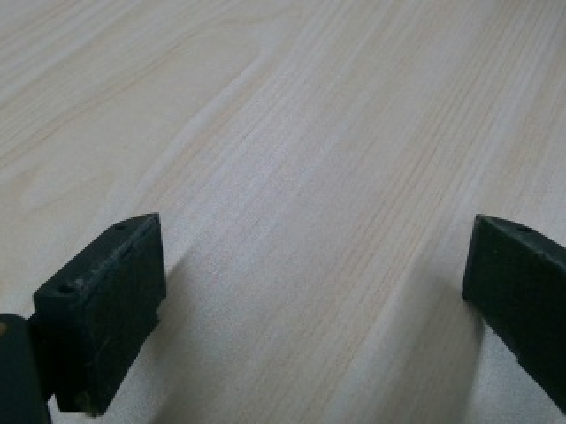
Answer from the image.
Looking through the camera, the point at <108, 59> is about 14.5 cm away.
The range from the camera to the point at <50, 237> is 11.0 cm.
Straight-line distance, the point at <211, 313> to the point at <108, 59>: 10.7 cm.
